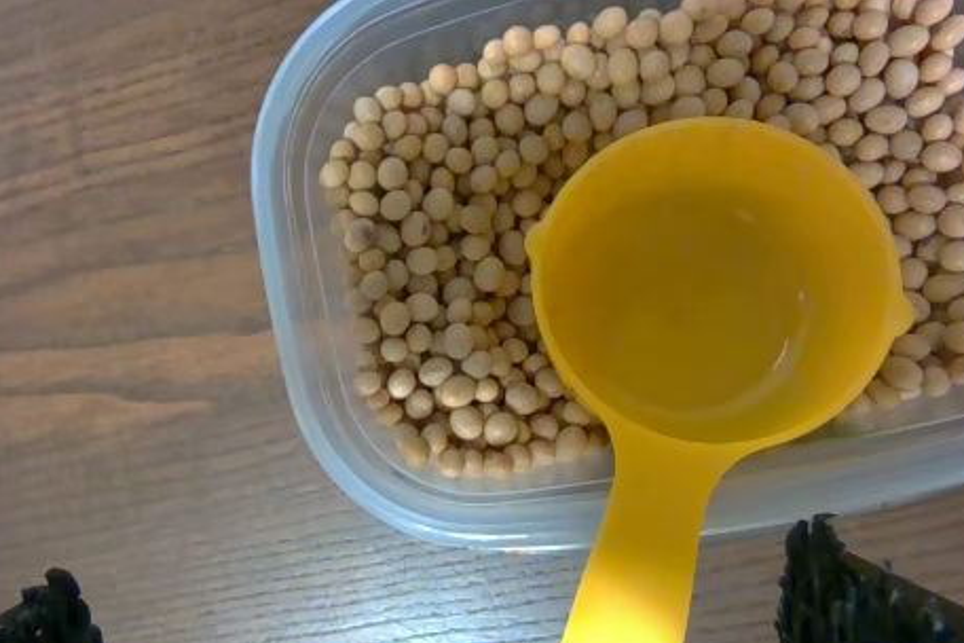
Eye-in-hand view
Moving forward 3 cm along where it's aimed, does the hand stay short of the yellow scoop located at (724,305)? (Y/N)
Y
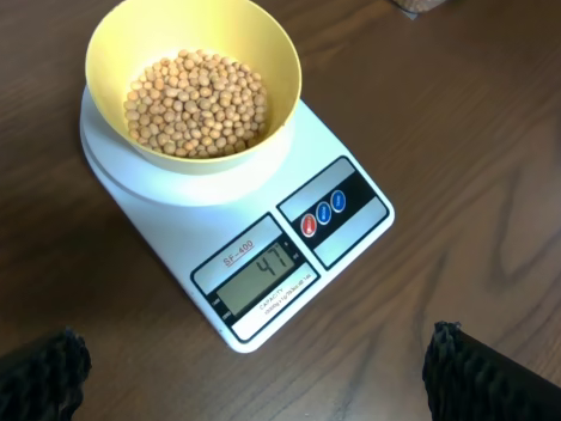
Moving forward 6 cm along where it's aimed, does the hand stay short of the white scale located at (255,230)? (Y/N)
Y
